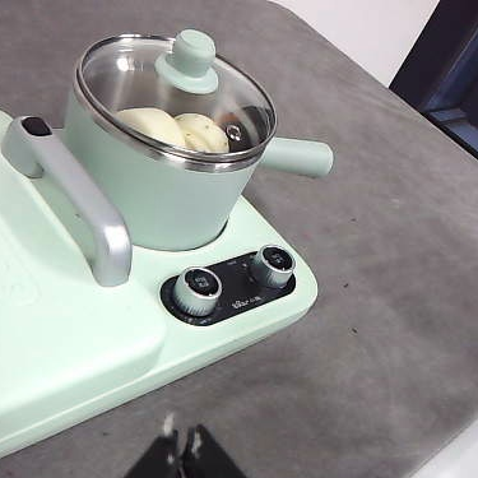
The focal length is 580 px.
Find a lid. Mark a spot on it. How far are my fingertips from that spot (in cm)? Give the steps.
Where the fingertips would meet: pixel (188, 445), depth ≈ 12.3 cm
Lid: pixel (176, 77), depth ≈ 41.6 cm
Forward = object depth - fingertip depth = 41.6 - 12.3 = 29.3 cm
Right of the fingertips ≈ -0.7 cm
Down from the fingertips ≈ -19.4 cm
Total distance = √(forward² + right² + down²) = √(29.3² + (-0.7)² + (-19.4)²) = 35.1 cm
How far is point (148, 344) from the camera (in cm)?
35.1
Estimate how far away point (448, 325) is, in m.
0.617
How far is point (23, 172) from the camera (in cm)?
40.8
